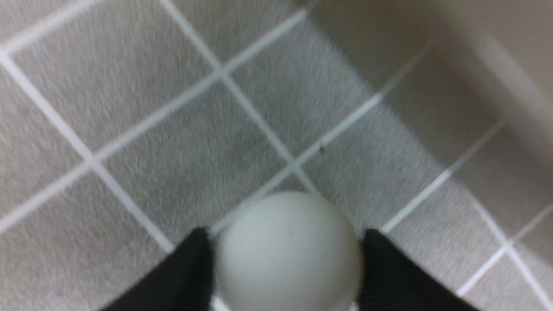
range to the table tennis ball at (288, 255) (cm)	9.4
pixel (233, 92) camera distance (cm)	12.5
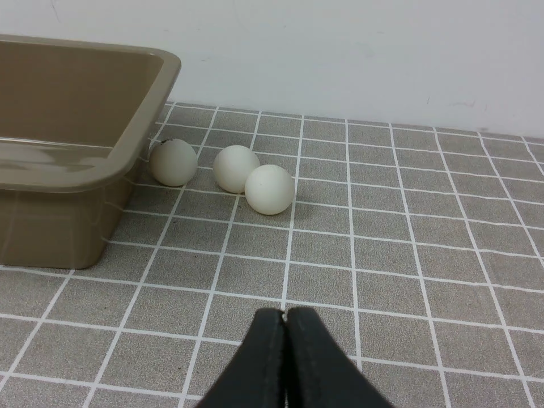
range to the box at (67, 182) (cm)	27.5
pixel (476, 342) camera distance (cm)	32.2
